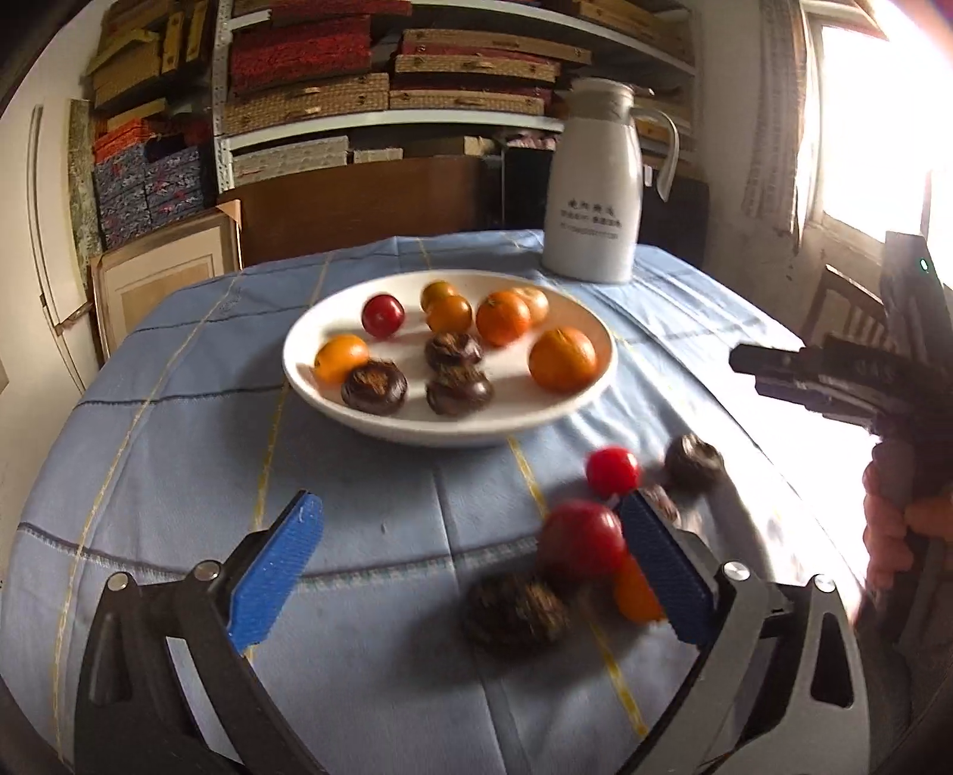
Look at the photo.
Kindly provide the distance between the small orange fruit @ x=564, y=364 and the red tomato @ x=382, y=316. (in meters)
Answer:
0.154 m
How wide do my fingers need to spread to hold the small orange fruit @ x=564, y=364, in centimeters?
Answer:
4.7 cm
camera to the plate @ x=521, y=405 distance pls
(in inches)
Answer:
9.5 in
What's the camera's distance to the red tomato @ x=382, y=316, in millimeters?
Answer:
293 mm
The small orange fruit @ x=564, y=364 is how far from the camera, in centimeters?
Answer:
23.2 cm
